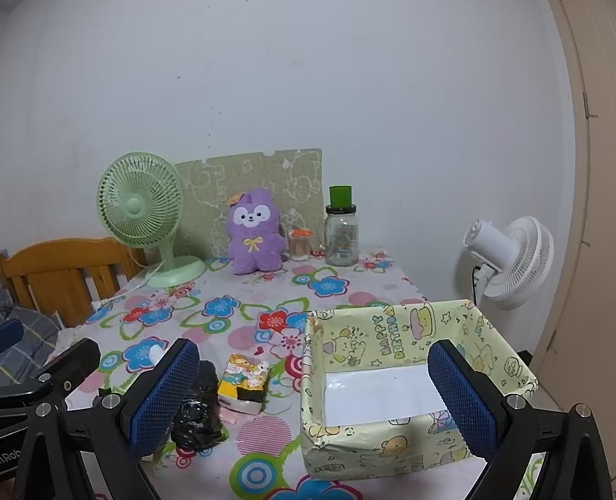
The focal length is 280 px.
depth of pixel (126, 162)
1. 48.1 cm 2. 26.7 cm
1.
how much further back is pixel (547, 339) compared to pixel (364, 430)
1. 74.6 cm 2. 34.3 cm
1.
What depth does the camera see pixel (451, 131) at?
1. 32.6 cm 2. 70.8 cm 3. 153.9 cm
2.
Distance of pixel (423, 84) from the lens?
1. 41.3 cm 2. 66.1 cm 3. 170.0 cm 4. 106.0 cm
2.
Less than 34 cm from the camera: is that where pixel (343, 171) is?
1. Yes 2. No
2.
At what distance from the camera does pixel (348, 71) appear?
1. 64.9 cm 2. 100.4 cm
1.
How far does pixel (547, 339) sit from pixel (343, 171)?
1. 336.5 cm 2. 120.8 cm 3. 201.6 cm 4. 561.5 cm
2.
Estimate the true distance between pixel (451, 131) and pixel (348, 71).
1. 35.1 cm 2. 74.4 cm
1.
